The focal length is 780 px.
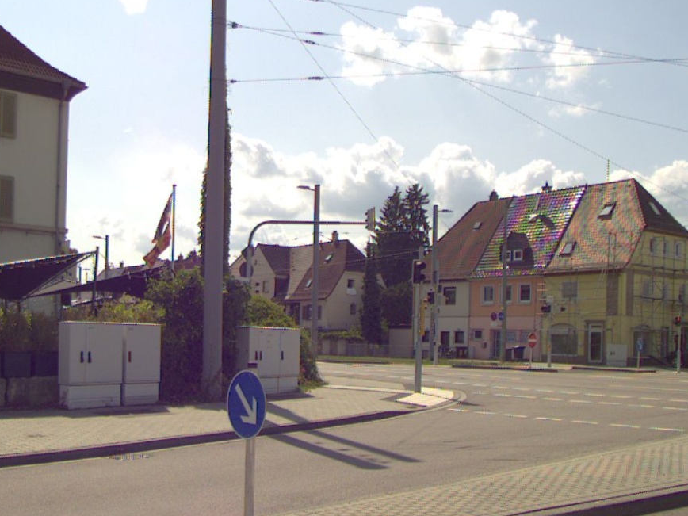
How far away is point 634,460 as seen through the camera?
8.23 meters

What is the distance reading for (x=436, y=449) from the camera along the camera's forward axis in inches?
382

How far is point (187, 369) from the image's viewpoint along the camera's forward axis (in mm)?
15959

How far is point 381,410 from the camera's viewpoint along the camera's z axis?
1454cm

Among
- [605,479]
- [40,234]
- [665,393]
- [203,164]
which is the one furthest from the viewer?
[40,234]

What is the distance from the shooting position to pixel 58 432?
32.1 ft

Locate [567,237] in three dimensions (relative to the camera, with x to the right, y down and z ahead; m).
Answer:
(15.59, -1.27, 59.66)

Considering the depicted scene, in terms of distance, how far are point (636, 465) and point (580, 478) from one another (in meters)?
0.90

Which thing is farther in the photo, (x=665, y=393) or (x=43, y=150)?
(x=43, y=150)

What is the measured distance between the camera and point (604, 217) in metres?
59.2

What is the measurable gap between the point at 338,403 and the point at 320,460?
5.90m

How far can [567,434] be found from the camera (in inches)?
438

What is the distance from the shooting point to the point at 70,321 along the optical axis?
42.9 ft

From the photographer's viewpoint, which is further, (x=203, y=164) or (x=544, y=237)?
(x=544, y=237)

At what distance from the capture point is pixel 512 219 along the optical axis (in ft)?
214

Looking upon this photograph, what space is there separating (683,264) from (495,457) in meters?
56.5

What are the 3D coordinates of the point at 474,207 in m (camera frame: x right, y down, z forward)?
(10.62, -4.01, 69.47)

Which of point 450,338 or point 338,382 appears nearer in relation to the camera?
point 338,382

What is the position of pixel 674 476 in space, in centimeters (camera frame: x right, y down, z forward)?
(292, 190, 749)

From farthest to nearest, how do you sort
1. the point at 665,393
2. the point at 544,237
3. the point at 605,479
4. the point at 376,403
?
the point at 544,237 > the point at 665,393 > the point at 376,403 > the point at 605,479

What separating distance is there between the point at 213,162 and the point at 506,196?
54.3 m

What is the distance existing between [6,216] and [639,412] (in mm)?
21995

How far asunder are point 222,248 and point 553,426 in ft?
30.2
